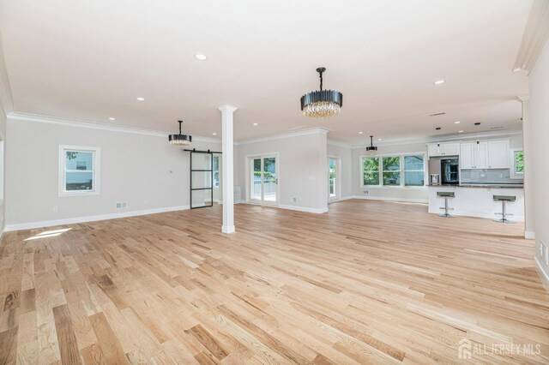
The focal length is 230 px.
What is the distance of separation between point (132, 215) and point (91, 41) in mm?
5789

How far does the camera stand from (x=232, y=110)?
4.95 metres

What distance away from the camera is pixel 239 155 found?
1004 centimetres

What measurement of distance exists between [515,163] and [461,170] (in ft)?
4.57

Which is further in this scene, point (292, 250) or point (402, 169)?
point (402, 169)

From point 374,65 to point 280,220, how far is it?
429 centimetres

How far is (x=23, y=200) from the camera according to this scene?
17.9 ft

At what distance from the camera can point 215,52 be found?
2771 millimetres

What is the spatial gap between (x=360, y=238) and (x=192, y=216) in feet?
16.1

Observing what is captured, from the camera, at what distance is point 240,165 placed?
10016mm

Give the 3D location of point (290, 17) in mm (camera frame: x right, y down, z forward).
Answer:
(148, -1545, 2162)

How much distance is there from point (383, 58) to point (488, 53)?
125 cm

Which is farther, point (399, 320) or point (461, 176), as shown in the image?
point (461, 176)

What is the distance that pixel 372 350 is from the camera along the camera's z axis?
162cm

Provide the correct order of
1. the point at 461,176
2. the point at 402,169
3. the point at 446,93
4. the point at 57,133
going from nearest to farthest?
the point at 446,93 < the point at 57,133 < the point at 461,176 < the point at 402,169

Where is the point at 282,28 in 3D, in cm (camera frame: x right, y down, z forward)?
(8, -155, 232)

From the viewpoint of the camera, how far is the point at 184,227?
5.57 meters

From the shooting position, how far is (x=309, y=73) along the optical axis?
3336 mm

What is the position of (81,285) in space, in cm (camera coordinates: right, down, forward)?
(-223, 119, 266)

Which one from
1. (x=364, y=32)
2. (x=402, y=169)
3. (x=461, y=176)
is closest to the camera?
(x=364, y=32)

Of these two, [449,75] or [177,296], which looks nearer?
[177,296]

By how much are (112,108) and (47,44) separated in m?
2.63

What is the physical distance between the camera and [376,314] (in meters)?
2.05
